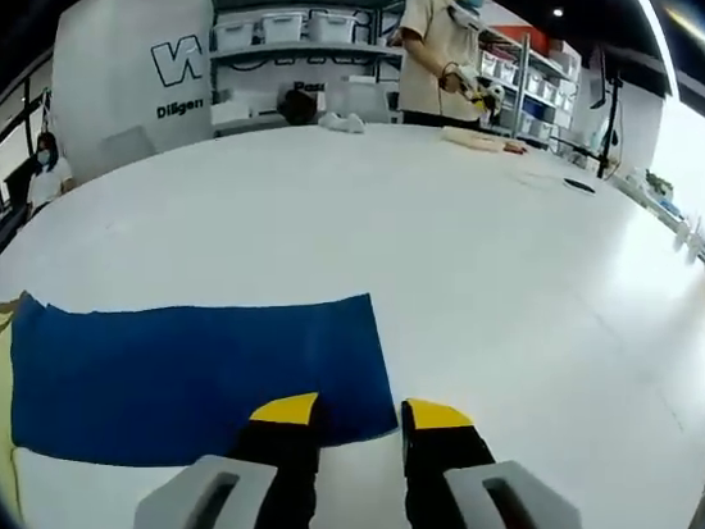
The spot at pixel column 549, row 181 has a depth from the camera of 51.3 centimeters.
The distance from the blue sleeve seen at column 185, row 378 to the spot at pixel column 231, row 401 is 3.4 centimeters.
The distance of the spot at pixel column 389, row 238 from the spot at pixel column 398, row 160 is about 29.4 centimeters.
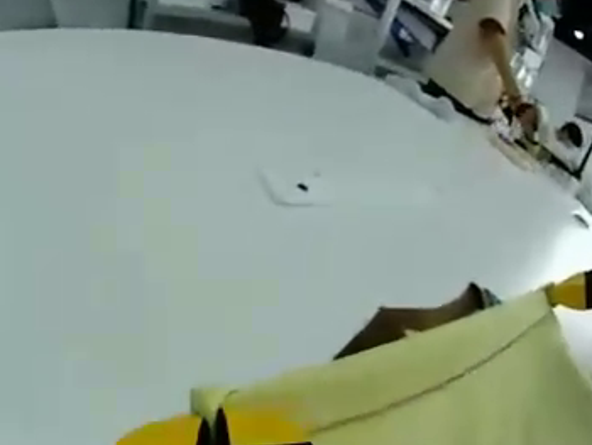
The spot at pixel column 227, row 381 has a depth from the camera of 13.8 centimeters.
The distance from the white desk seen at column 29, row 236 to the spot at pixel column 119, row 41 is 51.5 centimeters.
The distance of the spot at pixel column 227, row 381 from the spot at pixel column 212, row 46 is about 67.5 centimeters.
